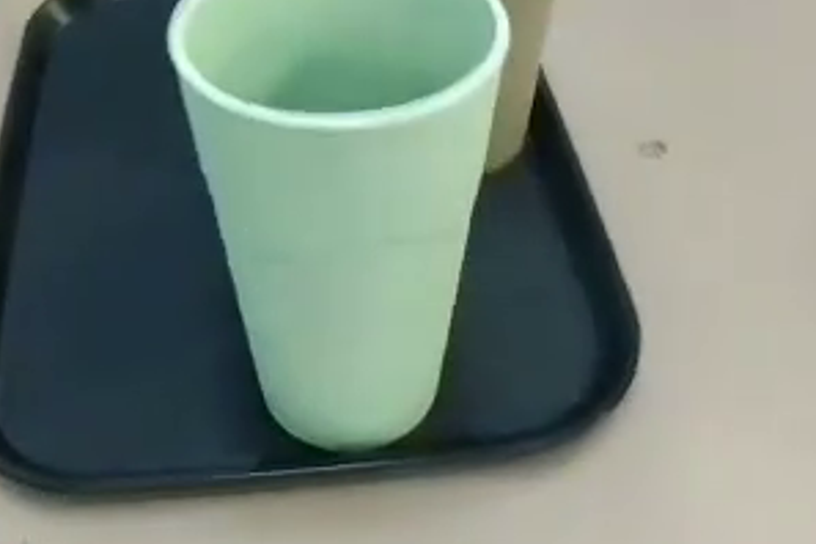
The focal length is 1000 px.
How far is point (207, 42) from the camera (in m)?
0.27
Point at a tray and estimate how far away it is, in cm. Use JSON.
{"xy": [103, 364], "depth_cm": 38.2}
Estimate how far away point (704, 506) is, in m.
0.33
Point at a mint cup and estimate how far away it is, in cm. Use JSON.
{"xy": [339, 61], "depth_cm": 30.2}
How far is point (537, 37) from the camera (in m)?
0.39
